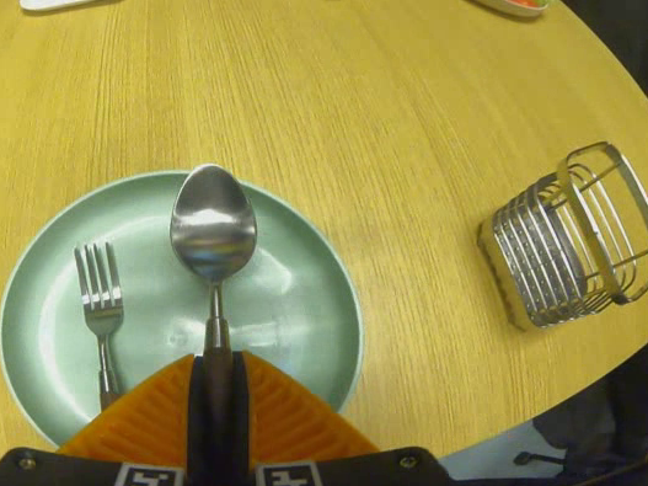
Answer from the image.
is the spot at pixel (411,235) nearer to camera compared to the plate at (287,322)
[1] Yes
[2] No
2
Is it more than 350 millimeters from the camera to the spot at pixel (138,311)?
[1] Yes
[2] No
2
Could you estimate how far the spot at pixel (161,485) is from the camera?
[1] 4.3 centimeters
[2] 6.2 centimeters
2
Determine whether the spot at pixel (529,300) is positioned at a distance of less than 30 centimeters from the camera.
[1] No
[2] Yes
2
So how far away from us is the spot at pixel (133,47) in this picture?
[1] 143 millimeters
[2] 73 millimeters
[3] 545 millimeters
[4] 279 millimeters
4
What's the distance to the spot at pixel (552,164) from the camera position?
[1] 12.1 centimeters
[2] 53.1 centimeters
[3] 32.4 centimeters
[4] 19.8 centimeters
3
